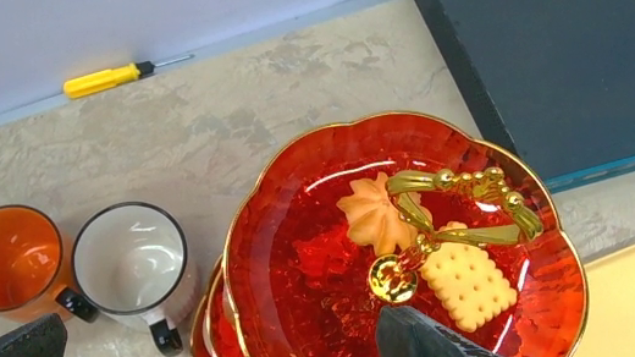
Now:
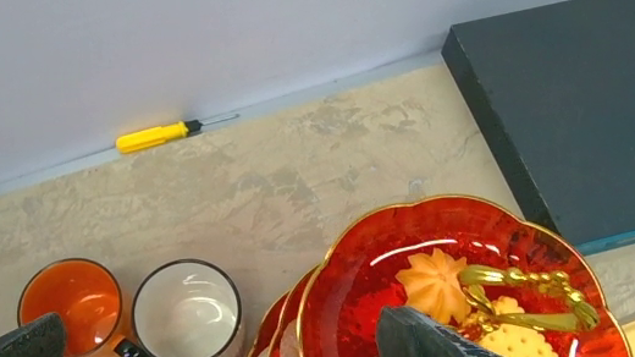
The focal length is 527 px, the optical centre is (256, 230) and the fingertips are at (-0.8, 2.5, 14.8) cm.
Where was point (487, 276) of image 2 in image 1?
[416, 181]
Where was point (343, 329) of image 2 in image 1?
[279, 262]
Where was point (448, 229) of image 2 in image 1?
[392, 149]
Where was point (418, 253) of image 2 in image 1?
[361, 178]
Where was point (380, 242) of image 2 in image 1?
[317, 166]
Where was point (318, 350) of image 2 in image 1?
[249, 286]
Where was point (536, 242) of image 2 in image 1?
[487, 160]
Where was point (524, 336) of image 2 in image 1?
[472, 262]
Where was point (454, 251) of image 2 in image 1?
[396, 170]
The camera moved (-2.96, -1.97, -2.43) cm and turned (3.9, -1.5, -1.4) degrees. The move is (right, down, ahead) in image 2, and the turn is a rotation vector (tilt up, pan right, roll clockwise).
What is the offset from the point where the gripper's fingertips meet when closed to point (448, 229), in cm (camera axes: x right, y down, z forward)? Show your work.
Match in image 1: (392, 149)
Lens distortion: small
With the camera's turn undone = (392, 149) rotated by (-3.9, 1.5, 1.4) degrees = (407, 188)
Shift in x = 407 − 448 = -41 px
Pixels from centre = 407 − 256 = 151 px
Depth = (focal length × move right − pixels from centre × move ahead) / shift = (527 × (-2.96) − 151 × (-2.43)) / (-41) = (-1559.92 − (-366.93)) / (-41) = -1192.99 / (-41) = 29.1 cm
Right of the camera = (x − centre x) × depth / focal length = (448 − 256) × 29.1 / 527 = 10.6 cm
Down from the camera = (y − centre y) × depth / focal length = (229 − 230) × 29.1 / 527 = -0.1 cm
Offset = (right, down, depth) − fingertips = (10.6, -0.1, 29.1) − (-0.8, 2.5, 14.8) = (11.4, -2.6, 14.3) cm
If I closed now, would that point be between the fingertips? no
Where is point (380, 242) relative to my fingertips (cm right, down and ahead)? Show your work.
Match in image 1: (317, 166)
Lens distortion: small
With the camera's turn undone = (317, 166) rotated by (-3.9, 1.5, 1.4) degrees = (332, 204)
Shift in x = 332 − 380 = -48 px
Pixels from centre = 332 − 256 = 76 px
Depth = (focal length × move right − pixels from centre × move ahead) / shift = (527 × (-2.96) − 76 × (-2.43)) / (-48) = (-1559.92 − (-184.68)) / (-48) = -1375.24 / (-48) = 28.7 cm
Right of the camera = (x − centre x) × depth / focal length = (380 − 256) × 28.7 / 527 = 6.8 cm
Down from the camera = (y − centre y) × depth / focal length = (242 − 230) × 28.7 / 527 = 0.7 cm
Offset = (right, down, depth) − fingertips = (6.8, 0.7, 28.7) − (-0.8, 2.5, 14.8) = (7.6, -1.8, 13.9) cm
If I closed now, would that point be between the fingertips? no
